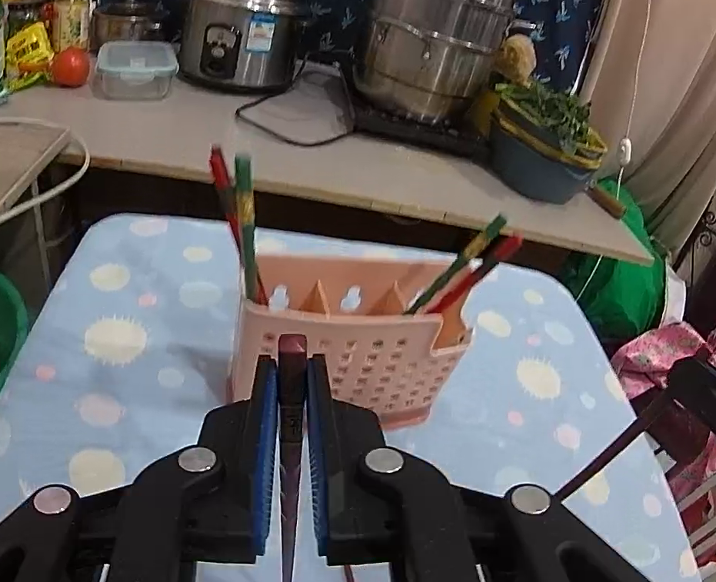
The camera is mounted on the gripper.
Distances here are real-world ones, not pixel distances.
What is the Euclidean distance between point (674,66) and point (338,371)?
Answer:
1261 millimeters
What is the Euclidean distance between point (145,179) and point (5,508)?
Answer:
547 millimeters
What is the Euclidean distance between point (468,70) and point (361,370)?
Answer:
653 millimeters
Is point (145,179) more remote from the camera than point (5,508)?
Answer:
yes
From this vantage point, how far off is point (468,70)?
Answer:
776 millimeters
